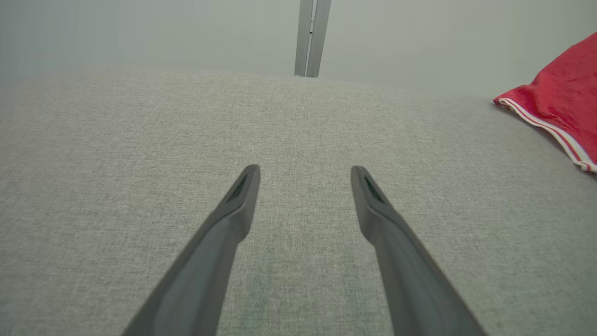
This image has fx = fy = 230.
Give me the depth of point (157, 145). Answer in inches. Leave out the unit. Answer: 8
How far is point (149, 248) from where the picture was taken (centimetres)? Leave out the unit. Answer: 13
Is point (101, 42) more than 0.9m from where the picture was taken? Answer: No
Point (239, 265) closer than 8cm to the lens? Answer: No
